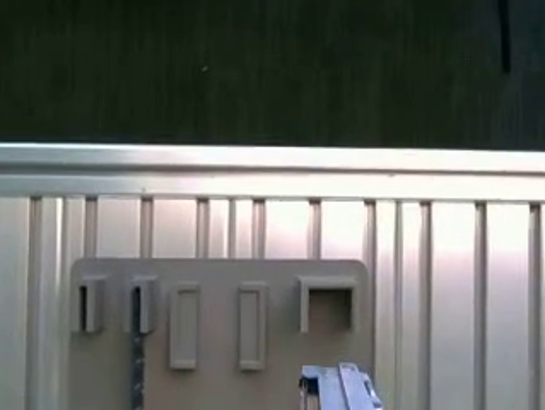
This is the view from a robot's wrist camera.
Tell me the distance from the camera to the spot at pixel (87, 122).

Approximately 1.34 metres.

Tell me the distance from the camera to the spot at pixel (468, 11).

Approximately 1.33 metres.

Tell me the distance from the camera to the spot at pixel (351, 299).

Approximately 0.44 metres.

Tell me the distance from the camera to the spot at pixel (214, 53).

Approximately 1.34 metres.

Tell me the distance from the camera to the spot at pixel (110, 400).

Approximately 0.47 metres.

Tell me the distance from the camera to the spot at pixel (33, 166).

Approximately 0.49 metres.

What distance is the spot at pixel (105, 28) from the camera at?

1.35 metres.

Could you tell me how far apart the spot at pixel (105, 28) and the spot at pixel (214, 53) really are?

Around 0.22 metres, point to point.

